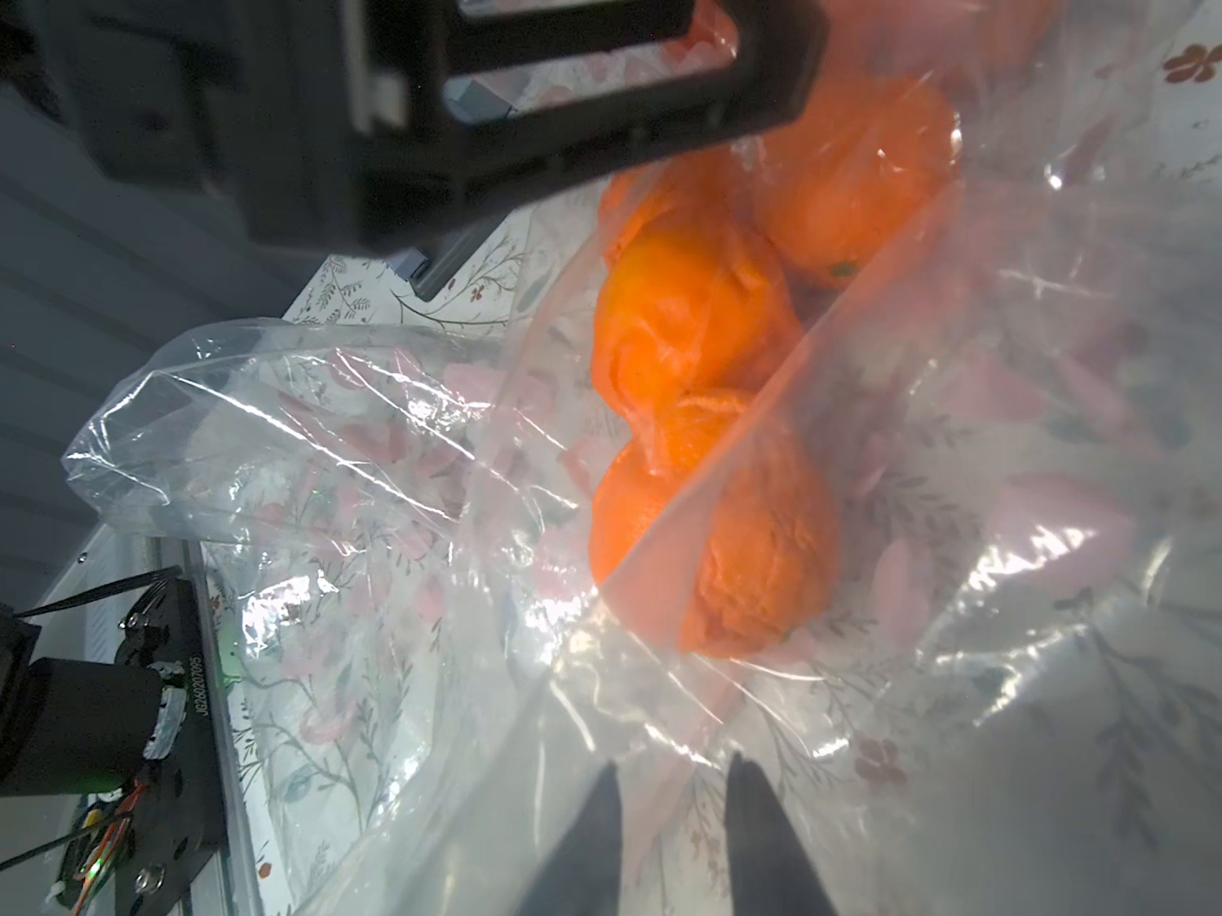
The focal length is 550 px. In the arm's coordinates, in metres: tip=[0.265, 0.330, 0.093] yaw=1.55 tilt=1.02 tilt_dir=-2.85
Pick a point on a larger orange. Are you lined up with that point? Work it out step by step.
Larger orange: pixel (858, 205)
Where the gripper would land if lowered straight down: (806, 794)
Error right in the image: about 0.046 m
Error up in the image: about 0.160 m
Image right, in the arm's axes = (cos(yaw), sin(yaw)) = (cos(1.55), sin(1.55)) = (0.021, 1.000)
Image up, in the arm's axes = (-sin(yaw), cos(yaw)) = (-1.000, 0.021)
Move = error right * image right + error up * image up = 0.046 * (0.021, 1.000) + 0.160 * (-1.000, 0.021) = (-0.159, 0.049) m
Goal = tip + move = (0.265, 0.330) + (-0.159, 0.049) = (0.106, 0.379) m
Length of the move = sqrt((-0.159)^2 + 0.049^2) = 0.166 m
Lined up (within 0.02 m)? 0.166 >= 0.02, so no
